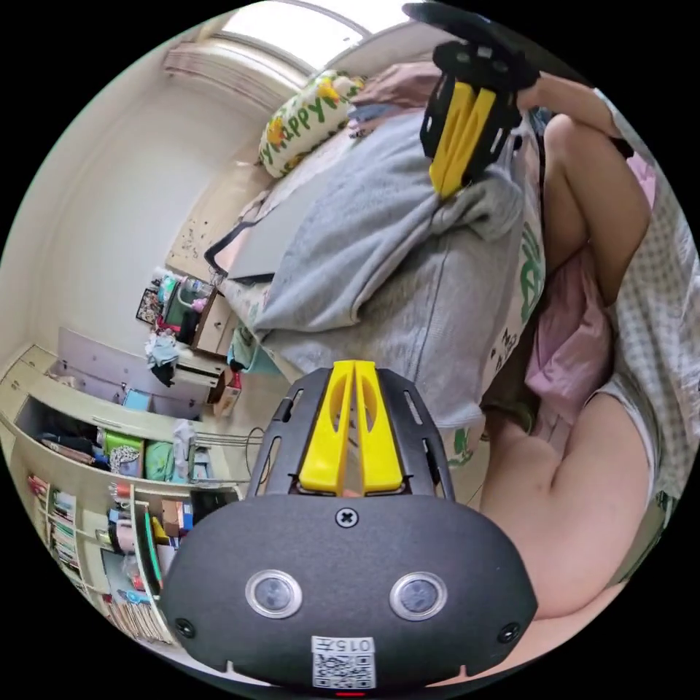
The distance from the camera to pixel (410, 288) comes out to 16 cm.
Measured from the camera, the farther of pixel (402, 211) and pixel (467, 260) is pixel (402, 211).
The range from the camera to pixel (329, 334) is 23 cm.
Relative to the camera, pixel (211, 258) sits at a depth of 121 cm.
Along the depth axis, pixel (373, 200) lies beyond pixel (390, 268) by 3 cm.
